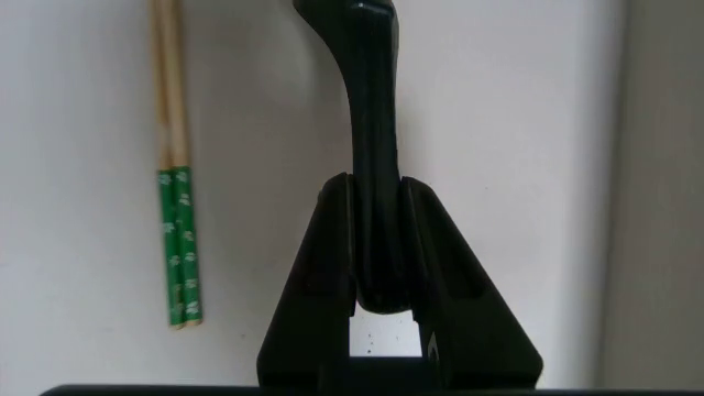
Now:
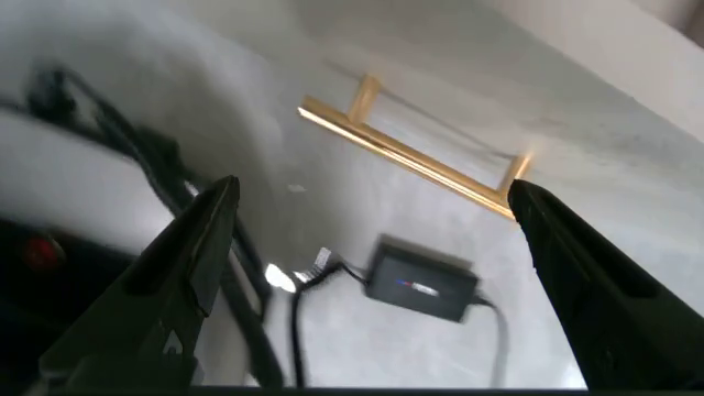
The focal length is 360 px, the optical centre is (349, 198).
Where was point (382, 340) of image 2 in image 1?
out of view
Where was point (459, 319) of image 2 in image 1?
out of view
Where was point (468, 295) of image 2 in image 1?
out of view
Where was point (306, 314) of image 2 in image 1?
out of view
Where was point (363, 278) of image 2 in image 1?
out of view
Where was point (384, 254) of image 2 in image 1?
out of view
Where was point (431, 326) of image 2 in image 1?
out of view
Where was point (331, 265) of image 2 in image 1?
out of view
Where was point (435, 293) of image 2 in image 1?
out of view
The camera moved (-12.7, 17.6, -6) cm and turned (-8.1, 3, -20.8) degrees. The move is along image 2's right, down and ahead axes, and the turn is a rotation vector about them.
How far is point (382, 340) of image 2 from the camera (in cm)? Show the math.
Match in image 1: out of view, so can't triangulate
Depth: about 76.7 cm
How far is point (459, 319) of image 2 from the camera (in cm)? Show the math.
Match in image 1: out of view, so can't triangulate
Depth: about 74.0 cm
